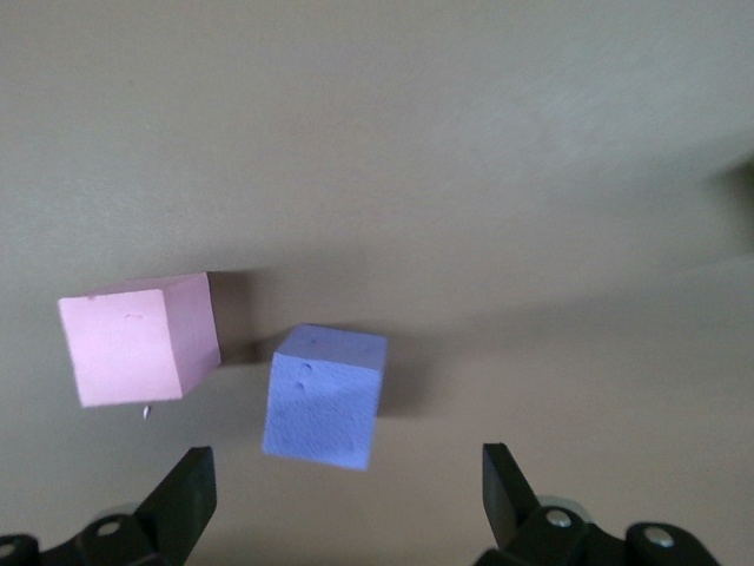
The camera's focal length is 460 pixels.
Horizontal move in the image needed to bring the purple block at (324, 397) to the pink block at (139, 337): left.
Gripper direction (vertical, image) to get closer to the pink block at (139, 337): up.
